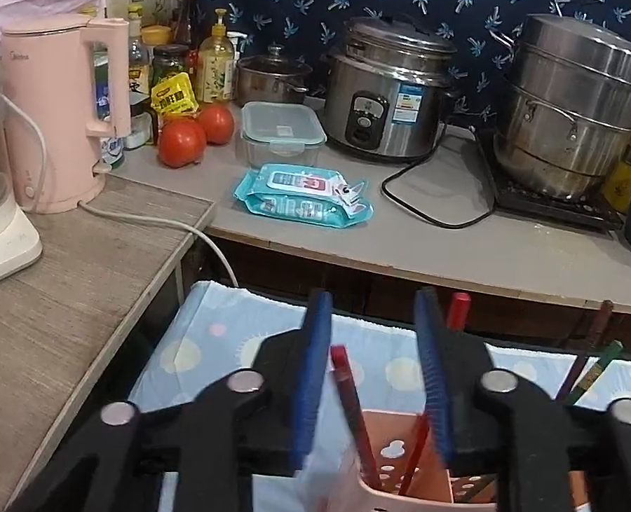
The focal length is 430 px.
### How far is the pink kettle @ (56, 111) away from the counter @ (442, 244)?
56.9 centimetres

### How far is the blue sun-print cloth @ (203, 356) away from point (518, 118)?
65.5 centimetres

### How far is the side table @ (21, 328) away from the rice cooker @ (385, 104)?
67.6 centimetres

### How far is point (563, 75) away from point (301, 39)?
67.3 centimetres

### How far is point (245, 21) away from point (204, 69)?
26.0 centimetres

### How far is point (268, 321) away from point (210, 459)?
42.7 centimetres

